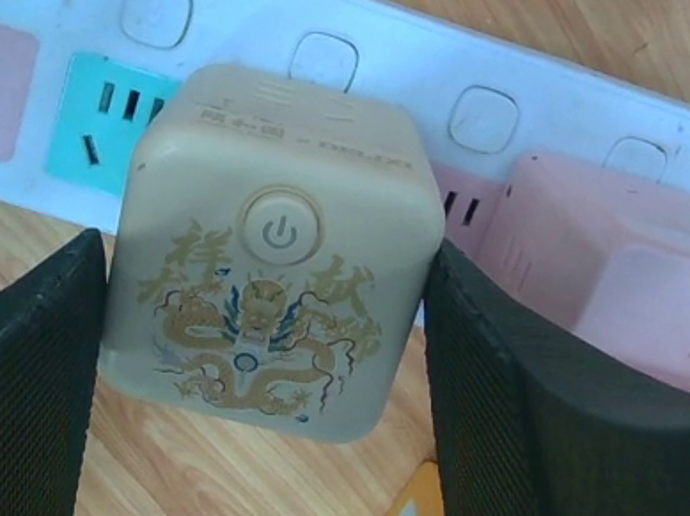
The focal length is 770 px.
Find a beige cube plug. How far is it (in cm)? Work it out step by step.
Location: (279, 234)
Opposite edges: (121, 214), (420, 288)
Apparent size = √((420 - 121)² + (288 - 214)²) = 308 px
Actual size ≈ 5.3 cm
Depth = focal length × actual size / apparent size = 770 × 5.3 / 308 = 13.2 cm
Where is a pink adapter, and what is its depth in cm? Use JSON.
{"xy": [619, 252], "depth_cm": 13.5}
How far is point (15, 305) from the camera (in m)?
0.105
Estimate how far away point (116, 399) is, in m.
0.249
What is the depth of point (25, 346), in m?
0.099
